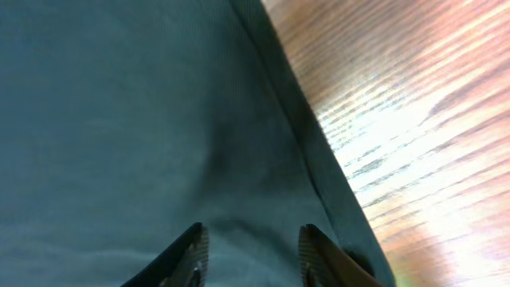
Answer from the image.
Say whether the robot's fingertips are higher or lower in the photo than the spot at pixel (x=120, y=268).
higher
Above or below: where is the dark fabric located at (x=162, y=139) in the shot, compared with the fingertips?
above
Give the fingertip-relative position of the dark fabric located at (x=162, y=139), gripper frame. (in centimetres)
left: 4, then up: 2, then forward: 4
